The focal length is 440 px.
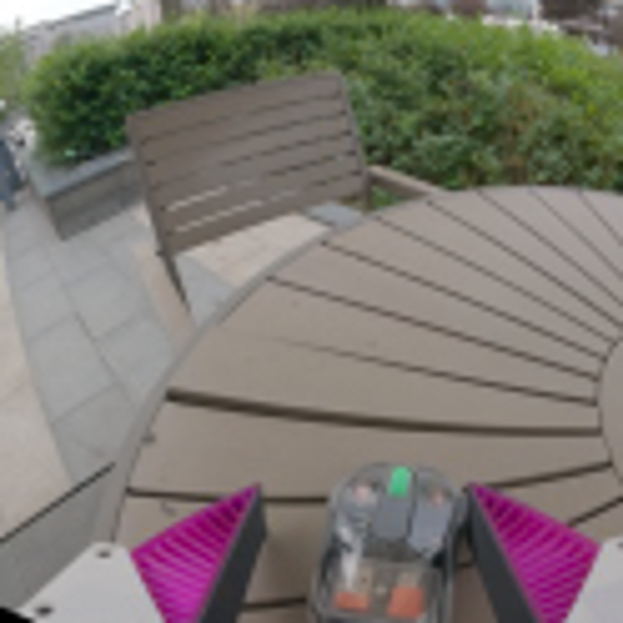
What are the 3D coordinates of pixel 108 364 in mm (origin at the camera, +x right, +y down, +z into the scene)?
(-795, 195, 1567)

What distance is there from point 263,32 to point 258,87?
115.49 inches

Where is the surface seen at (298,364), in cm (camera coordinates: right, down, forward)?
(-0.9, 3.5, 29.6)

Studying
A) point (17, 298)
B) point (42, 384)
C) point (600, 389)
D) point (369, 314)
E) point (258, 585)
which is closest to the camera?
point (258, 585)

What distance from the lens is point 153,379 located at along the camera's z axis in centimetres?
148.8

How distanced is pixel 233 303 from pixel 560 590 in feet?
1.051

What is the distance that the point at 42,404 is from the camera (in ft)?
4.663

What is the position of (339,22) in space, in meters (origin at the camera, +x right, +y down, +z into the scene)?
(0.155, -2.480, 3.176)

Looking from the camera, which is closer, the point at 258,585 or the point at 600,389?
the point at 258,585

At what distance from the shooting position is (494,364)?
276mm

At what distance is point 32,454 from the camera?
1.234 m

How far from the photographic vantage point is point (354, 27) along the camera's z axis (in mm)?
3175

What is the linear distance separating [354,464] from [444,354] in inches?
4.21

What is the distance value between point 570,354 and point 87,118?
10.483 ft

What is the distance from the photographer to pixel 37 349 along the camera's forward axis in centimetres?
168.9

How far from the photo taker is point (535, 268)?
36.3 centimetres

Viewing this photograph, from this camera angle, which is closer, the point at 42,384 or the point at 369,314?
the point at 369,314

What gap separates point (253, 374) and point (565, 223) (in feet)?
1.249

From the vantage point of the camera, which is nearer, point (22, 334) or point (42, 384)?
point (42, 384)

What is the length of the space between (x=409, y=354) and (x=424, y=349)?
12 mm

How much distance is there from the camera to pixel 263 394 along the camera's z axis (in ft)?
0.905

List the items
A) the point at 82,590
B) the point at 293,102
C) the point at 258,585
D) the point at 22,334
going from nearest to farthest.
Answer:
the point at 82,590, the point at 258,585, the point at 293,102, the point at 22,334

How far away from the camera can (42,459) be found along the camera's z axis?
3.997 ft
